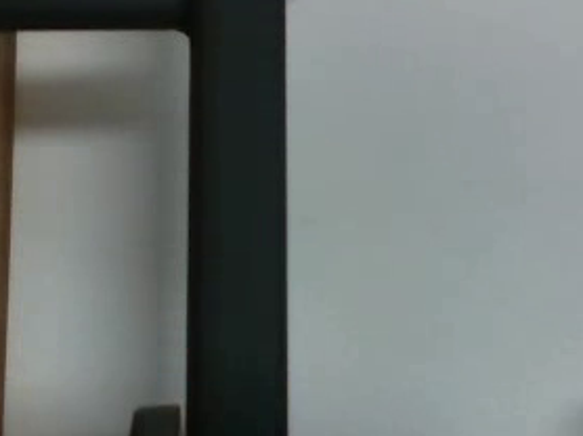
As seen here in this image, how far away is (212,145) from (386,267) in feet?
0.232

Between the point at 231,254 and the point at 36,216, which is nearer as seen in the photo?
the point at 231,254

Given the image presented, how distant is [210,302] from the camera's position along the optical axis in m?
0.180

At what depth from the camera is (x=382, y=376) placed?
0.793ft

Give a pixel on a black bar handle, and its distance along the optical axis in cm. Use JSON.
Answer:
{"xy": [240, 198], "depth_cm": 18.4}

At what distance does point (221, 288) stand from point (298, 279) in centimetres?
6.8

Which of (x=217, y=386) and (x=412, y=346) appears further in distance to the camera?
(x=412, y=346)

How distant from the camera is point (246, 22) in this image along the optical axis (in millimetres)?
193

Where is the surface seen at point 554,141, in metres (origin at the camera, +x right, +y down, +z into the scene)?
(0.052, -0.015, 0.253)

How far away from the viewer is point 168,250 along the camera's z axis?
249 mm

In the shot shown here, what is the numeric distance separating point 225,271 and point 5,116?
0.088 meters

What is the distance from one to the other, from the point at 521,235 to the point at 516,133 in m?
0.021

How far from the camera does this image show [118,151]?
0.834 ft

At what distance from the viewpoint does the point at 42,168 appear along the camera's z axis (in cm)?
25.4

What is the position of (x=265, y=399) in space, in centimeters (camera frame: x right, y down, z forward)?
(-0.4, 2.6, 17.7)

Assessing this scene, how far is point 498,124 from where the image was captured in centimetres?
25.4

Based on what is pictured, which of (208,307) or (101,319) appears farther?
(101,319)

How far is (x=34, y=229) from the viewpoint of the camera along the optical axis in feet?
0.824
